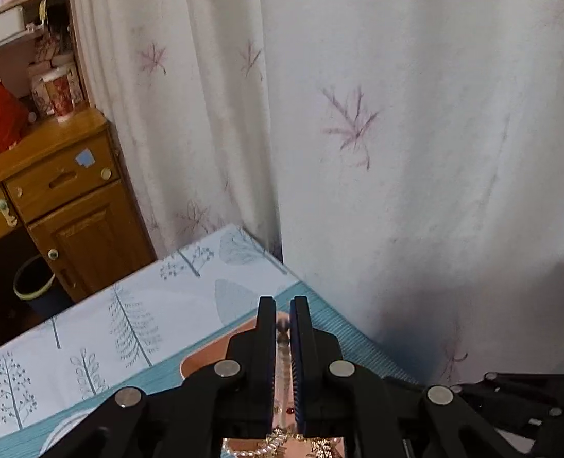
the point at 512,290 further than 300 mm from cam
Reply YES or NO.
NO

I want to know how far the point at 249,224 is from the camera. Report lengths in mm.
Roughly 509 mm from the viewpoint.

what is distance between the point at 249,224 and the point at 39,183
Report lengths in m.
It's about 0.64 m.

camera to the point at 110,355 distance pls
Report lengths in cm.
It's roughly 32 cm from the lens.

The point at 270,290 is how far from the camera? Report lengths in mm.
The point at 270,290 sits about 403 mm away.

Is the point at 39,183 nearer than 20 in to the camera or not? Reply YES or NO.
NO

